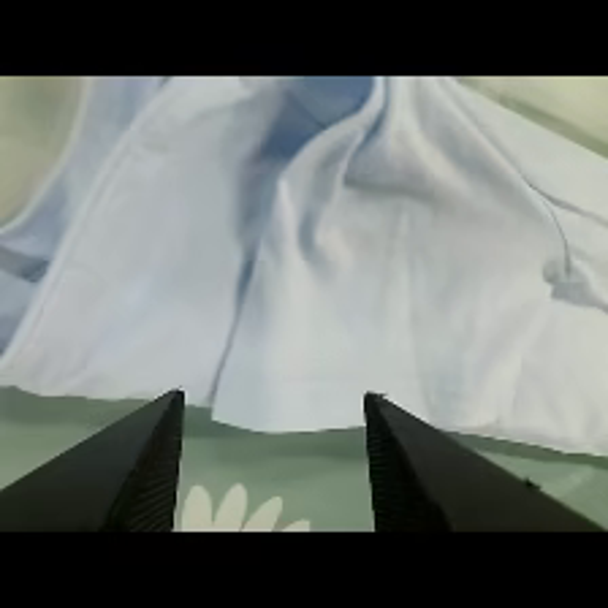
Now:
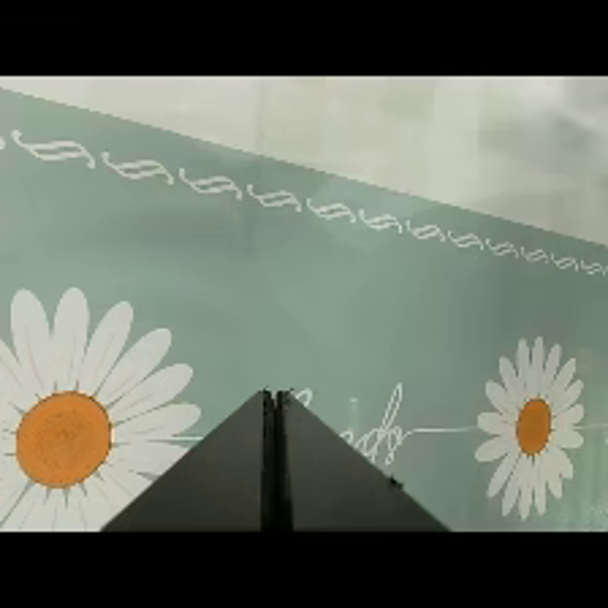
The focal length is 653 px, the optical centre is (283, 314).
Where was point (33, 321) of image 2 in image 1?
[209, 511]
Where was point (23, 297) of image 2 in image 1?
[205, 489]
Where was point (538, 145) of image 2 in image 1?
out of view
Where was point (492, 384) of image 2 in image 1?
out of view
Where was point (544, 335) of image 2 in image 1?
out of view
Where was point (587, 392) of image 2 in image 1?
out of view
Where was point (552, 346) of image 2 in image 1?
out of view
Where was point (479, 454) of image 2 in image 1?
out of view
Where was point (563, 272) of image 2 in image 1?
out of view
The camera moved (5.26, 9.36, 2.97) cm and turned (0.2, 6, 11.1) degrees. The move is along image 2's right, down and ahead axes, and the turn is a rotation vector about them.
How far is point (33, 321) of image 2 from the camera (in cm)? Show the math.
In image 1: (209, 511)
Lens distortion: small
Corrected for the turn = (209, 511) rotated by (-0.2, -6, -11.1) degrees = (179, 534)
Disparity in y = 534 - 321 = 213 px
Pixels from centre = 534 - 314 = 220 px
Depth = (focal length · move down - pixels from centre · move ahead) / disparity = (653 · 9.36 - 220 · 2.97) / 213 = (6112.08 - 653.4) / 213 = 5458.68 / 213 = 25.6 cm
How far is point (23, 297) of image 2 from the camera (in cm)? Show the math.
In image 1: (205, 489)
Lens distortion: small
Corrected for the turn = (205, 489) rotated by (-0.2, -6, -11.1) degrees = (171, 513)
Disparity in y = 513 - 297 = 216 px
Pixels from centre = 513 - 314 = 199 px
Depth = (focal length · move down - pixels from centre · move ahead) / disparity = (653 · 9.36 - 199 · 2.97) / 216 = (6112.08 - 591.03) / 216 = 5521.05 / 216 = 25.6 cm
